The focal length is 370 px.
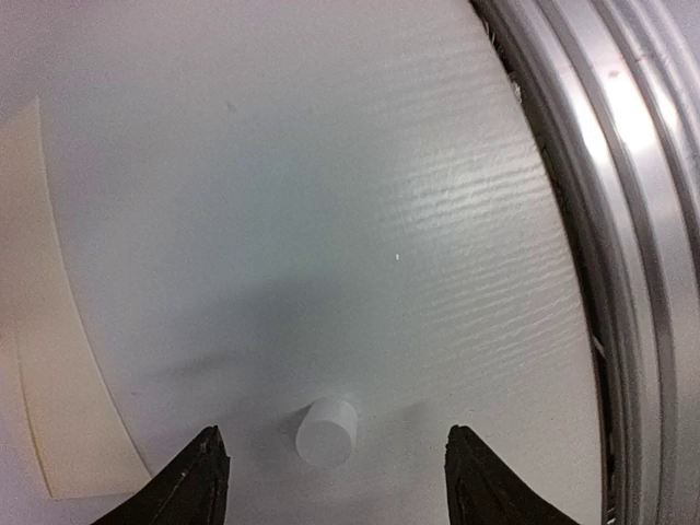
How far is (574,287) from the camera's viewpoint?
0.117 metres

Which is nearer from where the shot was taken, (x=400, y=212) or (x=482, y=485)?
(x=482, y=485)

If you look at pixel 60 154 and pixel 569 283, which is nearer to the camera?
pixel 569 283

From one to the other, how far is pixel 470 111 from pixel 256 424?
0.458 feet

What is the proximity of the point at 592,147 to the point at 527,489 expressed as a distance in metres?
0.113

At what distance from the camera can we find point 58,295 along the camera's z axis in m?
0.138

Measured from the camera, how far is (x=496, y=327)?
121 millimetres

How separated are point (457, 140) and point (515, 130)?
0.023 m

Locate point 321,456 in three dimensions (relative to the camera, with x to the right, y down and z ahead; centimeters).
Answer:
(-0.6, 6.7, 11.2)

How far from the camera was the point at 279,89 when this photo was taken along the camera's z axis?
0.417 feet

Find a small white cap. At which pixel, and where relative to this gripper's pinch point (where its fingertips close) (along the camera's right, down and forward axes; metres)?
(326, 429), offset (-0.004, 0.004, 0.020)

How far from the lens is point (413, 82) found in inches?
4.82

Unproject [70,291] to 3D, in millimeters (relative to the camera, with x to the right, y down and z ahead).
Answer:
(-121, 16, 137)

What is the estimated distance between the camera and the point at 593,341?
0.117 meters

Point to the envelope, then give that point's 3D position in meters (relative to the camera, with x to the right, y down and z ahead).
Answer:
[49,361], at (-0.142, 0.051, 0.139)

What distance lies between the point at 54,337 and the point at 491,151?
0.204 metres

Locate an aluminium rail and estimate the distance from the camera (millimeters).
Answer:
(634, 219), 106 millimeters

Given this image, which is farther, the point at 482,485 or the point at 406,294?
the point at 406,294

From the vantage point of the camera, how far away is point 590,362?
11.7 centimetres

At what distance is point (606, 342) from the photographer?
4.55 inches
